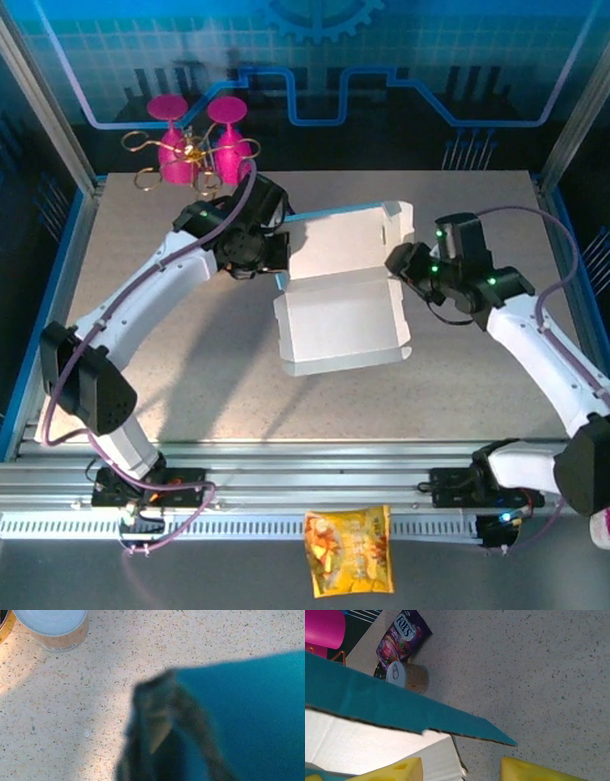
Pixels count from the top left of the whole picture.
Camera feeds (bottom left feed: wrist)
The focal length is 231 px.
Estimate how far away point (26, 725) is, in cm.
27.8
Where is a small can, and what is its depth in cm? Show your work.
Location: (53, 611)
Edges: (15, 615), (88, 615)
Size in pixels = 88 - 15 = 73 px
Real size ≈ 6.9 cm
Depth = focal length × real size / size in pixels = 231 × 6.9 / 73 = 21.8 cm
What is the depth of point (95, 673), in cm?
29.6
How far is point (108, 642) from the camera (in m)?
0.300
